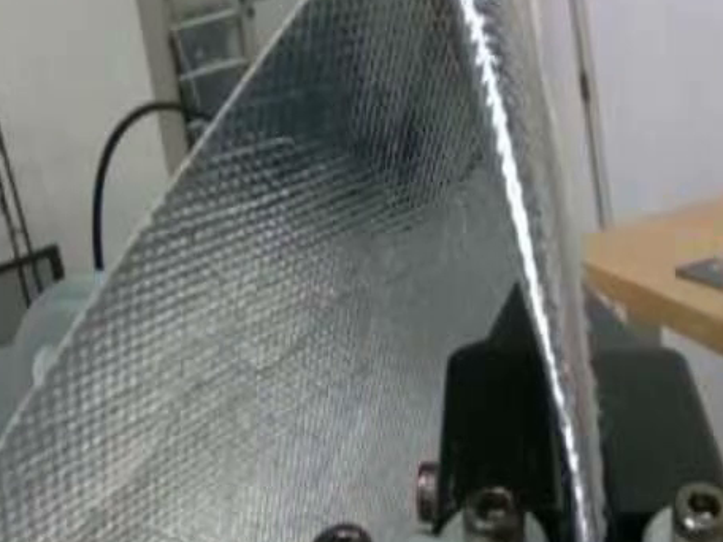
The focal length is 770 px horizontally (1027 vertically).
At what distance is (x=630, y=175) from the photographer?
1388 millimetres

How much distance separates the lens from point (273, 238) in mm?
171

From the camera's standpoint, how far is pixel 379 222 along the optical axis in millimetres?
171

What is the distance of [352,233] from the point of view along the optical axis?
17.2cm

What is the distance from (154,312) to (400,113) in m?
0.06

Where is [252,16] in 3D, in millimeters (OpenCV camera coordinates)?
(-625, -1161, 4903)

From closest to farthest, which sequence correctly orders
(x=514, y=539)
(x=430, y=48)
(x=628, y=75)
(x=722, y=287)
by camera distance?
(x=514, y=539) → (x=430, y=48) → (x=722, y=287) → (x=628, y=75)

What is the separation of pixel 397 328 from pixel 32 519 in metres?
0.08

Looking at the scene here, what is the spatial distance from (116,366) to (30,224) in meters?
3.81

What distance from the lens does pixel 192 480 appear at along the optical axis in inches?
6.69

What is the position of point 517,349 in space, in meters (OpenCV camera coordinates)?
(0.024, 0.009, 0.116)

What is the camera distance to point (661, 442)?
99 mm

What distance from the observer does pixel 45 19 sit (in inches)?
144.33

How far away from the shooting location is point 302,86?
16.2cm

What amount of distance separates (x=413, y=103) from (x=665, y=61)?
1.35 meters

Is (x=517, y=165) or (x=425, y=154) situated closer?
(x=517, y=165)

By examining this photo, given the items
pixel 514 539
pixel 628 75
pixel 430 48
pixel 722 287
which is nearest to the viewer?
pixel 514 539

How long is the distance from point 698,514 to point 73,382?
4.97 inches

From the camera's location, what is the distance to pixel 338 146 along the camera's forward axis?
16.6 centimetres

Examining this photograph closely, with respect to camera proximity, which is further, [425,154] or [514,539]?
[425,154]

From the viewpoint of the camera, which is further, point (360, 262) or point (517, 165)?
point (360, 262)

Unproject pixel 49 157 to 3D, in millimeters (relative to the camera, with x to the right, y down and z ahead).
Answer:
(-1350, -373, 3701)
